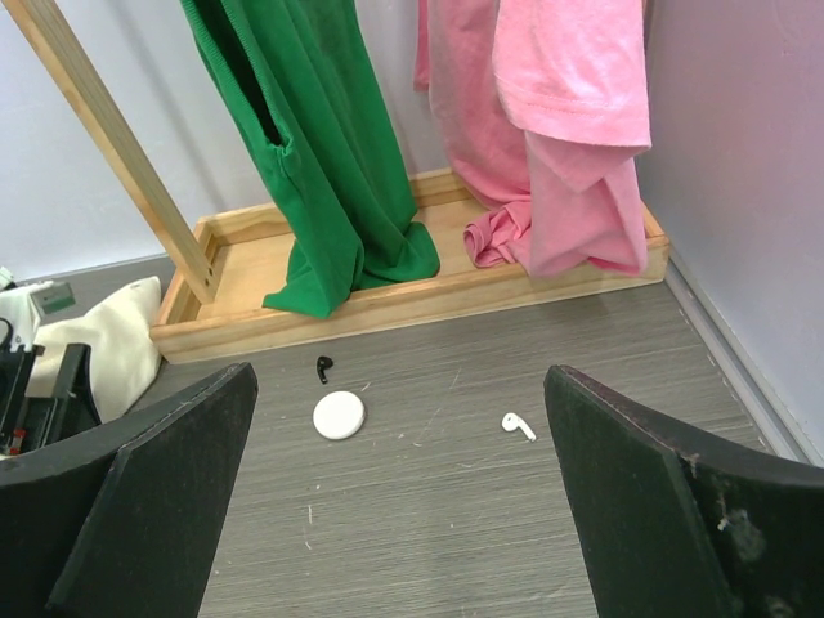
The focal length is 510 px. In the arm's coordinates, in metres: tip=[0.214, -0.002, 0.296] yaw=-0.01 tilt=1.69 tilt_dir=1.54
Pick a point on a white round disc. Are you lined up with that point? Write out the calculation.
White round disc: pixel (339, 415)
Spot straight below the gripper: below the picture
Gap right in the picture: about -0.113 m
Gap up in the picture: about 0.187 m
Picture right, in the arm's axes = (cos(yaw), sin(yaw)) = (cos(-0.01), sin(-0.01)) = (1.000, -0.010)
Picture up, in the arm's axes = (-sin(yaw), cos(yaw)) = (0.010, 1.000)
Move = gap right * picture right + gap up * picture up = -0.113 * (1.000, -0.010) + 0.187 * (0.010, 1.000) = (-0.111, 0.188) m
Target = tip + move = (0.214, -0.002) + (-0.111, 0.188) = (0.103, 0.186) m
Length of the move = sqrt((-0.111)^2 + 0.188^2) = 0.218 m
Lined up (within 0.02 m)? 0.218 >= 0.02, so no
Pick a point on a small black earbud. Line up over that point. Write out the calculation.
Small black earbud: pixel (325, 363)
Spot straight below the gripper: below the picture
Gap right in the picture: about -0.138 m
Gap up in the picture: about 0.262 m
Picture right, in the arm's axes = (cos(yaw), sin(yaw)) = (cos(-0.01), sin(-0.01)) = (1.000, -0.010)
Picture up, in the arm's axes = (-sin(yaw), cos(yaw)) = (0.010, 1.000)
Move = gap right * picture right + gap up * picture up = -0.138 * (1.000, -0.010) + 0.262 * (0.010, 1.000) = (-0.135, 0.263) m
Target = tip + move = (0.214, -0.002) + (-0.135, 0.263) = (0.079, 0.261) m
Length of the move = sqrt((-0.135)^2 + 0.263^2) = 0.296 m
Lined up to begin with (within 0.02 m)? 0.296 >= 0.02, so no
